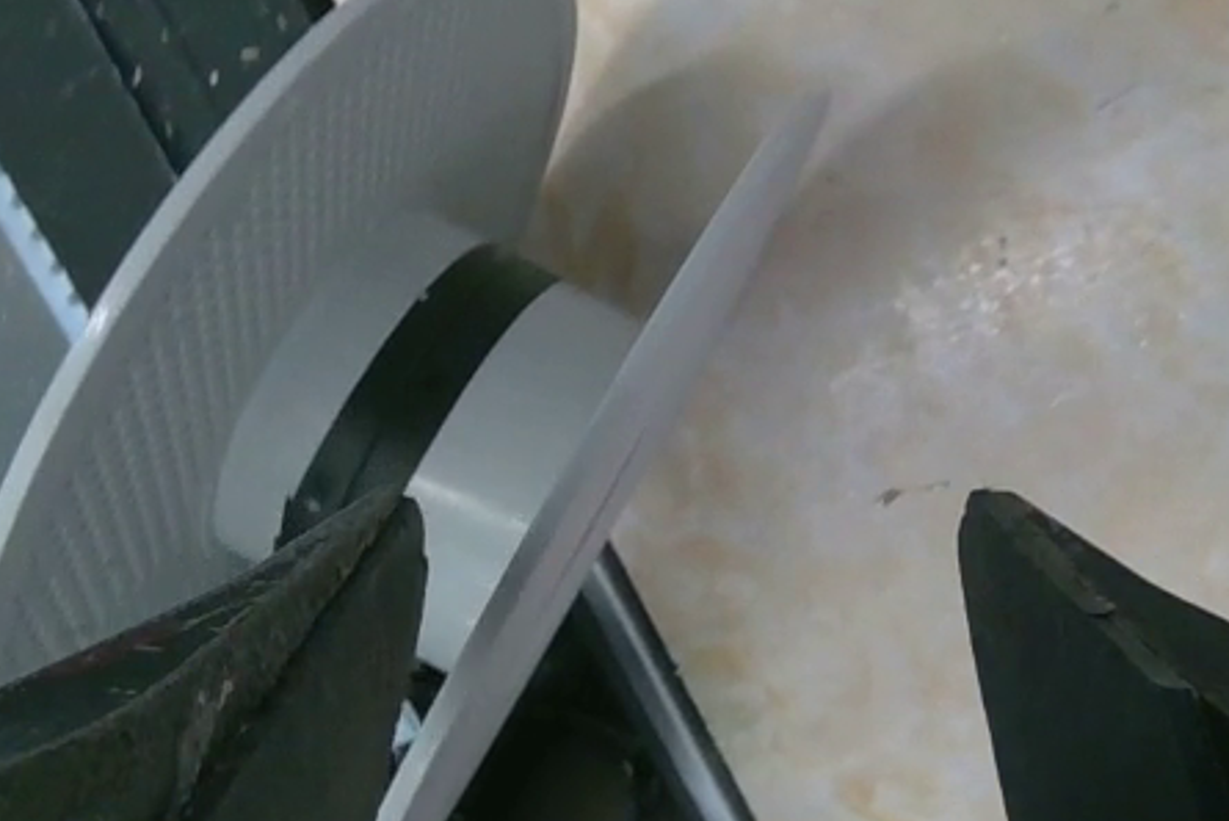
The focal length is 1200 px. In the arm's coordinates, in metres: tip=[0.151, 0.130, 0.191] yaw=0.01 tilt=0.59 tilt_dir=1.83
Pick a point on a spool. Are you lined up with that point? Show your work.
Spool: at (335, 352)
Where the gripper would land: (824, 223)
Error right in the image ≈ -0.073 m
Error up in the image ≈ 0.001 m
Image right, in the arm's axes = (cos(yaw), sin(yaw)) = (cos(0.01), sin(0.01)) = (1.000, 0.010)
Image up, in the arm's axes = (-sin(yaw), cos(yaw)) = (-0.010, 1.000)
Move = error right × image right + error up × image up = -0.073 × (1.000, 0.010) + 0.001 × (-0.010, 1.000) = (-0.073, 0.000) m
Target = tip + move = (0.151, 0.130) + (-0.073, 0.000) = (0.078, 0.130) m
Length of the move = √((-0.073)² + 0.000²) = 0.073 m
Lined up (within 0.02 m)? 0.073 ≥ 0.02, so no
